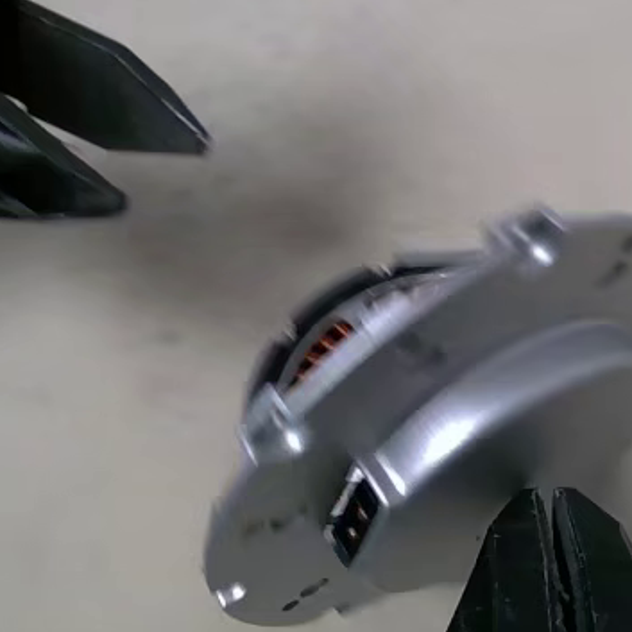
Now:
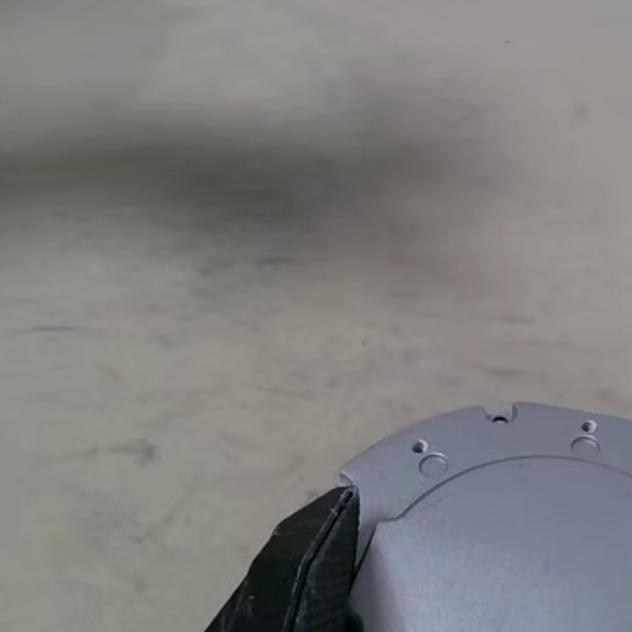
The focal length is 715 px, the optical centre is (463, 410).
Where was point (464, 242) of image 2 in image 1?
[367, 167]
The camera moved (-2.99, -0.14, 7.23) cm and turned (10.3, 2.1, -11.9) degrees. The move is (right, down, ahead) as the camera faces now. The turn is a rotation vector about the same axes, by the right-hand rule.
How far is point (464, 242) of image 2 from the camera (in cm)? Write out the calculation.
Match in image 1: (367, 167)
Lens distortion: small
Corrected for the turn = (367, 167) rotated by (-10.3, -2.1, 11.9) degrees = (382, 286)
Shift in x = 382 - 464 = -82 px
Pixels from centre = 382 - 463 = -81 px
Depth = (focal length * move right - pixels from centre * move ahead) / shift = (715 * (-2.99) - (-81) * 7.23) / (-82) = (-2137.85 - (-585.63)) / (-82) = -1552.22 / (-82) = 18.9 cm
